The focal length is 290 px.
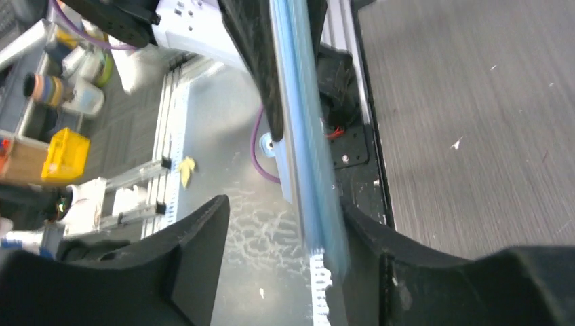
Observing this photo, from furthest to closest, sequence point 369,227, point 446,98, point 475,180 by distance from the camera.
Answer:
1. point 446,98
2. point 475,180
3. point 369,227

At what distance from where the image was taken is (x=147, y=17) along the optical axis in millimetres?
336

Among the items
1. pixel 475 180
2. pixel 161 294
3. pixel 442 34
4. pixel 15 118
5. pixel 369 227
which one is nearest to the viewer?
pixel 161 294

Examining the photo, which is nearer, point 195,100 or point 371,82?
point 371,82

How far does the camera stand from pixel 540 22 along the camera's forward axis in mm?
392

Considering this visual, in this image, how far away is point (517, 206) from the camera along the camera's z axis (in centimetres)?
34.6

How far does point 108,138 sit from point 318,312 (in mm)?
3029

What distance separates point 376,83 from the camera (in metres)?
0.50

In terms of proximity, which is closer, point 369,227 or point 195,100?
point 369,227

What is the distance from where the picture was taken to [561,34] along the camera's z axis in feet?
1.23

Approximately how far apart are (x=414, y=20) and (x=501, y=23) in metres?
0.13

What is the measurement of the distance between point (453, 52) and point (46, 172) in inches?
140.73

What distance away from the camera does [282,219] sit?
0.52 meters

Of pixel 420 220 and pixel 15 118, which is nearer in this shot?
pixel 420 220

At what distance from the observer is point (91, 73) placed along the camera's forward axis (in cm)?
318.7

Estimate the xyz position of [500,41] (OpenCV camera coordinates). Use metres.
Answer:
(0.308, -0.179, 0.413)

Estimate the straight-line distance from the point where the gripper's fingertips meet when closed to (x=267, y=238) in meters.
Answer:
0.39

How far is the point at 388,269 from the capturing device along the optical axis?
0.07 metres

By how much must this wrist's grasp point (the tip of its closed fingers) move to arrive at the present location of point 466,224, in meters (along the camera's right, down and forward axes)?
(0.234, 0.055, 0.218)

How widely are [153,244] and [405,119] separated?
443 mm

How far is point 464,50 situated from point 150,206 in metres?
0.69

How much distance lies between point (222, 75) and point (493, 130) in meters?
0.59

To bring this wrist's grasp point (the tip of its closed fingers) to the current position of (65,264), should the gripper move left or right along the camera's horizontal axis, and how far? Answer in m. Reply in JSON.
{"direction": "left", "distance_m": 0.029}

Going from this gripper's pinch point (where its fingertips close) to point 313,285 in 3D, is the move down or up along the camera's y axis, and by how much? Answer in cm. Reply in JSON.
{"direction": "down", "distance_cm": 16.4}

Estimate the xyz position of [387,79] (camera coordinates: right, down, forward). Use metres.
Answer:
(0.174, -0.146, 0.491)

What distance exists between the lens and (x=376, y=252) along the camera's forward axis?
0.08 meters

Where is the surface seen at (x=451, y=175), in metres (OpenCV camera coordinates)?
(0.226, 0.012, 0.394)
